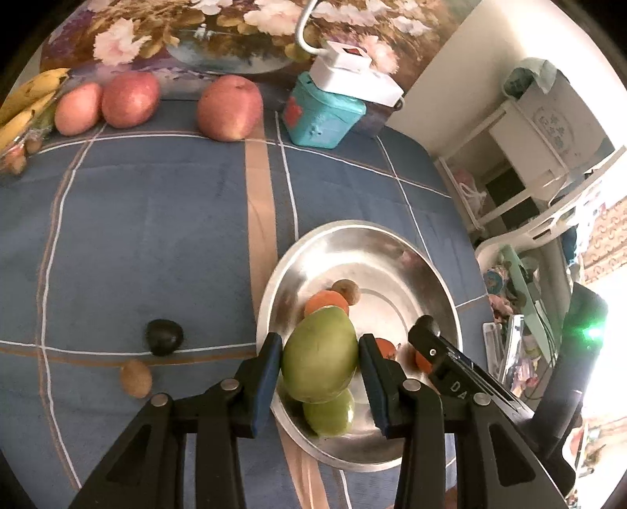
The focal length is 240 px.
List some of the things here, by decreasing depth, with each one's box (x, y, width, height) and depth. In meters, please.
- stainless steel bowl: [257, 220, 204, 252]; 0.267 m
- teal plastic container: [282, 72, 84, 76]; 0.239 m
- orange fruit: [375, 338, 22, 22]; 0.193 m
- orange fruit: [304, 290, 45, 27]; 0.191 m
- red apple: [197, 75, 66, 66]; 0.188 m
- green fruit: [303, 389, 51, 48]; 0.152 m
- black round fruit: [145, 319, 39, 37]; 0.129 m
- green fruit: [281, 306, 77, 97]; 0.097 m

